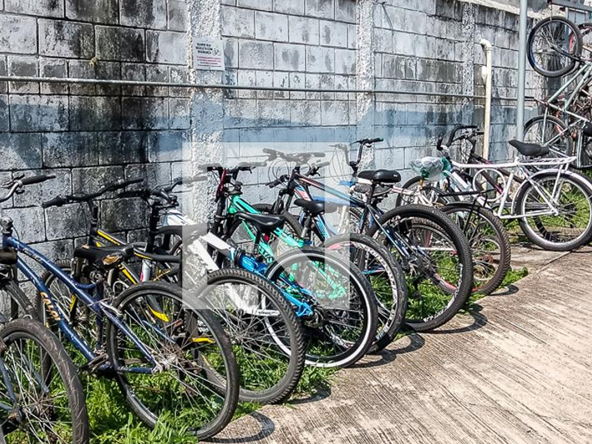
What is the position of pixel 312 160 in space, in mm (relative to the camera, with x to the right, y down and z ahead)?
(145, -541, 7508)

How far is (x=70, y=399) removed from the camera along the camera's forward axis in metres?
3.49

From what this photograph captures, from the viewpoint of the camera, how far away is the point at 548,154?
829 centimetres

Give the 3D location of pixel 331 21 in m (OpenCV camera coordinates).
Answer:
(0.31, -1.80, 7.71)

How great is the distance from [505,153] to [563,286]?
411cm

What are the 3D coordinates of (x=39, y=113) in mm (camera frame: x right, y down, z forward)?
(-1628, -685, 5371)

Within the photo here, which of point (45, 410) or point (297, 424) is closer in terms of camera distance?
point (45, 410)

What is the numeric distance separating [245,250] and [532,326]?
7.40ft

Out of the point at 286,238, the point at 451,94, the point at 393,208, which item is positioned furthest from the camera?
the point at 451,94

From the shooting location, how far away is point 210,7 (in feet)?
21.2

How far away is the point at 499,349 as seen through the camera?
5.73 m

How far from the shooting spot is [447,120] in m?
9.57

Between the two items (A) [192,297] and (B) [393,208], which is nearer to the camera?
(A) [192,297]

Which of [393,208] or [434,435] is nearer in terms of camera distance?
[434,435]

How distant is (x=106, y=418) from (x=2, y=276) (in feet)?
3.41

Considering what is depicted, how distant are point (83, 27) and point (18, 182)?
1.49m

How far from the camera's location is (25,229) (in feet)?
17.6

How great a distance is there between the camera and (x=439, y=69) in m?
9.33

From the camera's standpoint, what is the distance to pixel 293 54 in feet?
24.0

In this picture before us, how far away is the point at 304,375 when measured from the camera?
203 inches

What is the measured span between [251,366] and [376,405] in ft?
2.50

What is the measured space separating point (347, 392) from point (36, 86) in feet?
8.88

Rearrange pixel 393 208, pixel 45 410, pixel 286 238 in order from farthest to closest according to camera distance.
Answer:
pixel 393 208 → pixel 286 238 → pixel 45 410
